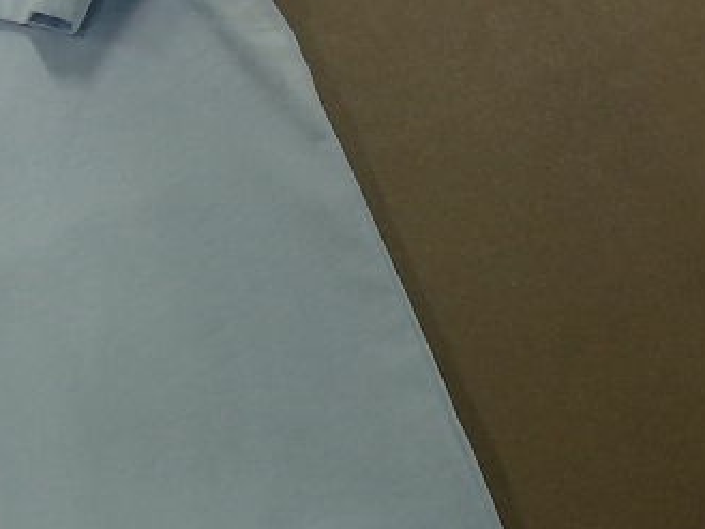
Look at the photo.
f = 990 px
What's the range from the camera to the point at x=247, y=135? I'd say 33.2 cm.
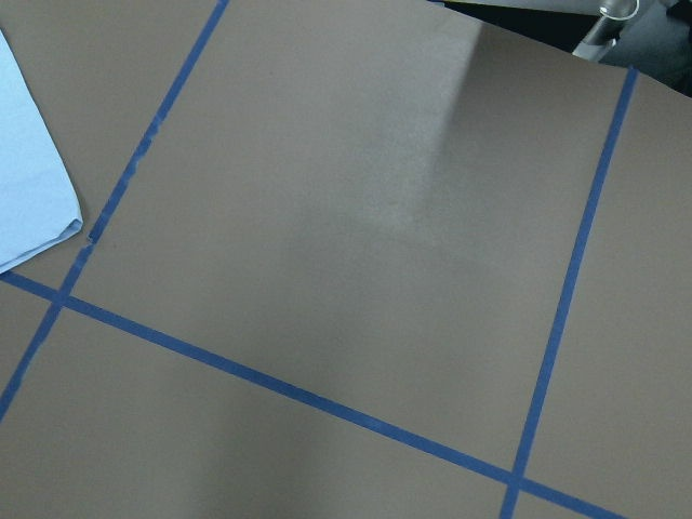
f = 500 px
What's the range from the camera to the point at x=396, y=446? I'd say 40.4 cm.
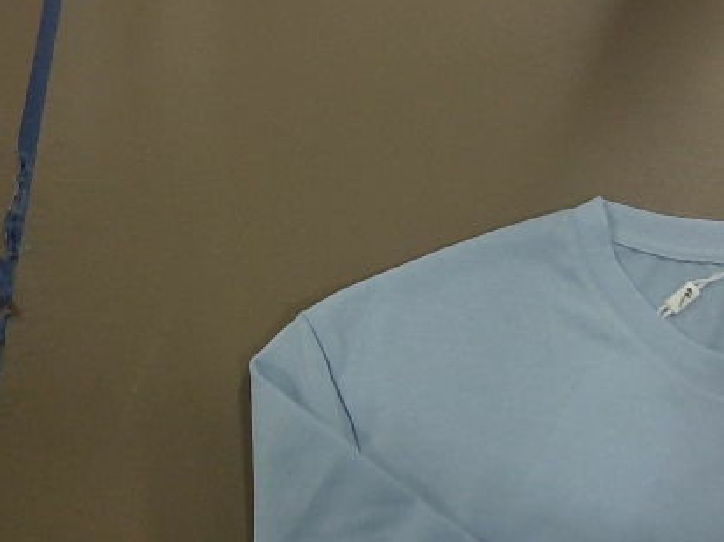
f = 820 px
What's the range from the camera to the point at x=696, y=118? I'd say 44.4 cm.
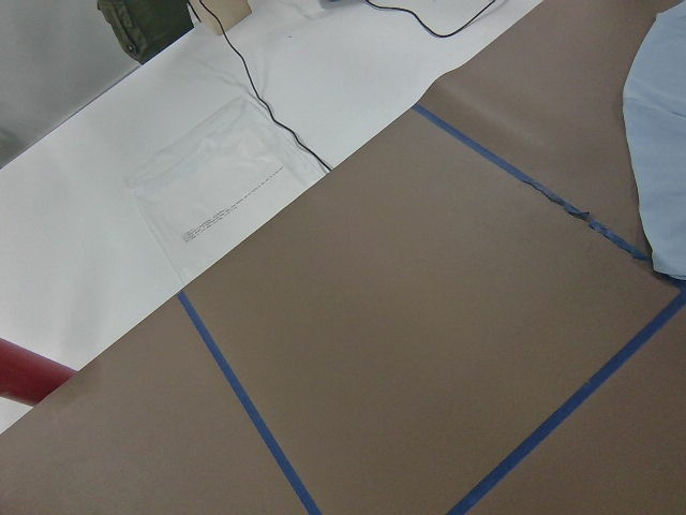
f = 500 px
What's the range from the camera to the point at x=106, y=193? I'd say 93.6 cm.
